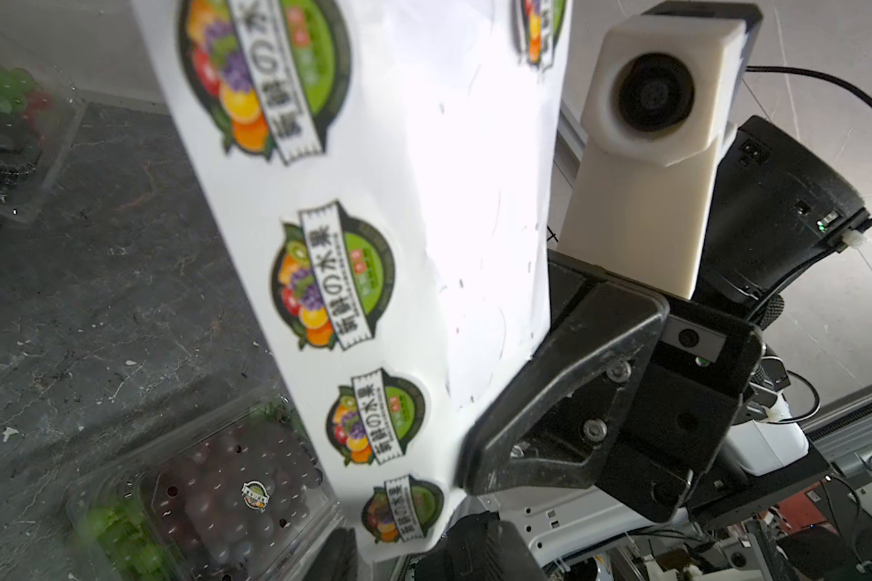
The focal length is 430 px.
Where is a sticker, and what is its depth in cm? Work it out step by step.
Pixel: (263, 27)
Edges: (180, 52), (349, 52)
Size in the image = 349 - 180 = 169 px
Physical size ≈ 2.0 cm
Distance = focal length * physical size / size in the image = 430 * 2.0 / 169 = 5.1 cm
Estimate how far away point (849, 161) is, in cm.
59.0
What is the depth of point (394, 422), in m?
0.085
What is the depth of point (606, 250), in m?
0.152
